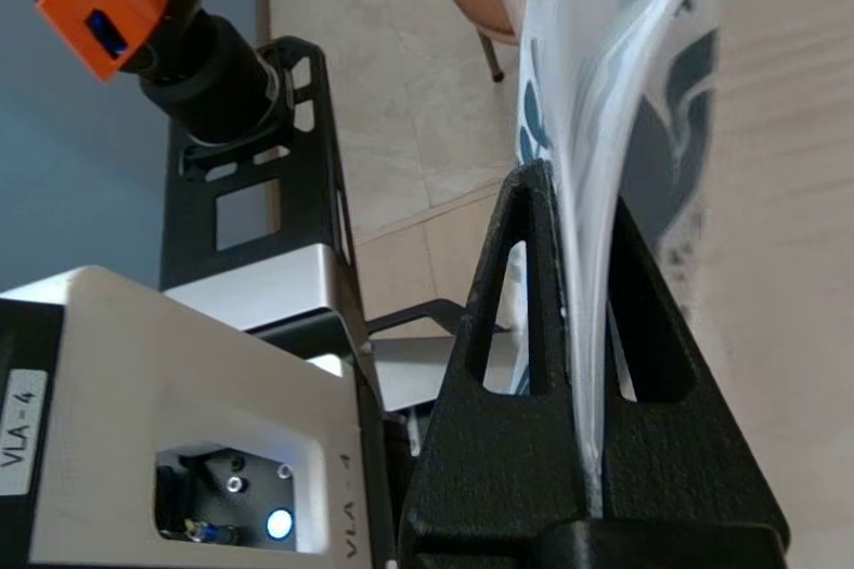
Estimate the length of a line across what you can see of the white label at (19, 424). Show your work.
Real size ≈ 4.0 cm
Edge pixels: (7, 494), (29, 369)
Apparent size = √((29 − 7)² + (494 − 369)²) = 127 px
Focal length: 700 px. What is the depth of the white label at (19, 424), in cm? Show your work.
Depth = focal length × real size ÷ apparent size = 700 × 4.0 ÷ 127 = 22.0 cm
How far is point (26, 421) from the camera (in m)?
0.23
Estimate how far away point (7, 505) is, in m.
0.21
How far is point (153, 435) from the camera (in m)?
0.28
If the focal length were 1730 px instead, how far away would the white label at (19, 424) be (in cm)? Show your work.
Depth = focal length × real size ÷ apparent size = 1730 × 4.0 ÷ 127 = 54.5 cm
